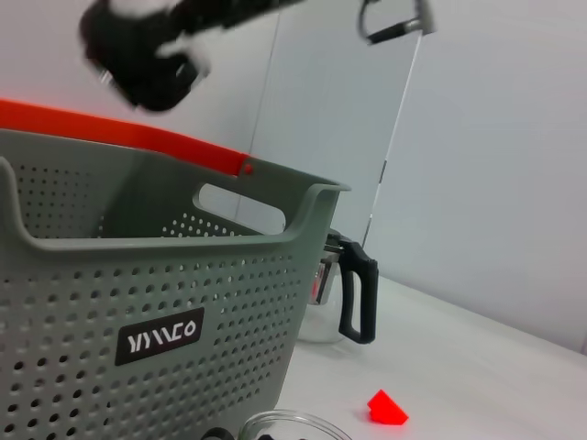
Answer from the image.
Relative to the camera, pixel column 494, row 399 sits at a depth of 603mm.
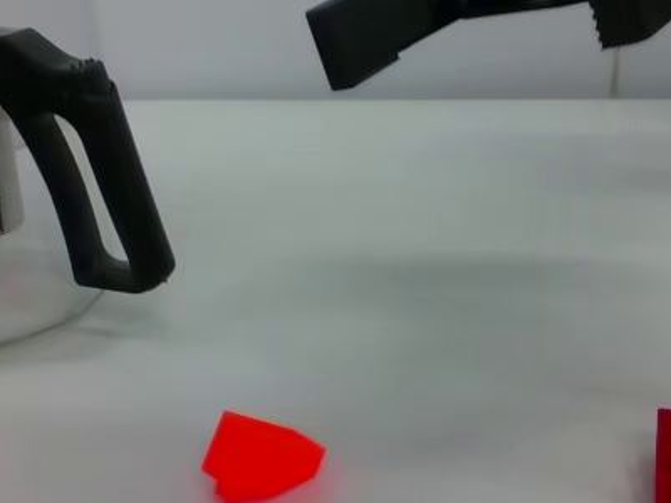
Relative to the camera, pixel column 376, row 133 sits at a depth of 679mm.
